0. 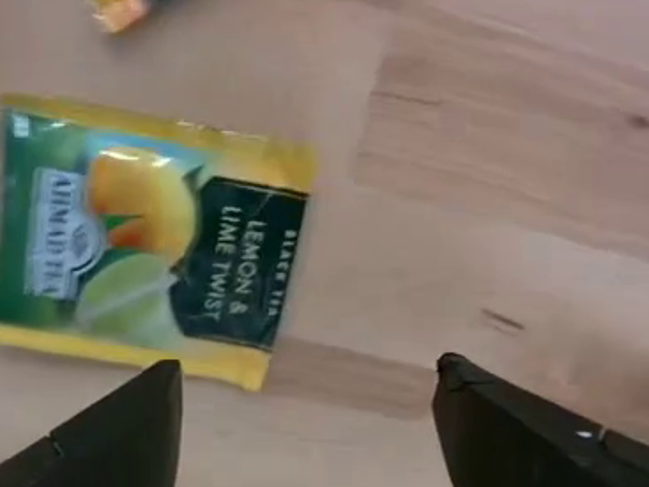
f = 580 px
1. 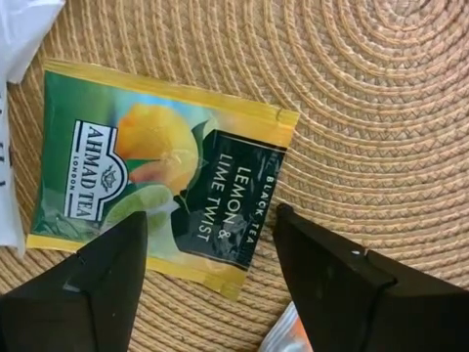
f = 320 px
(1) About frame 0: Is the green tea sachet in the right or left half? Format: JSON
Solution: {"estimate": "left"}
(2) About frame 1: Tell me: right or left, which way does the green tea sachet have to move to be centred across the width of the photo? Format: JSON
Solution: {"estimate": "right"}
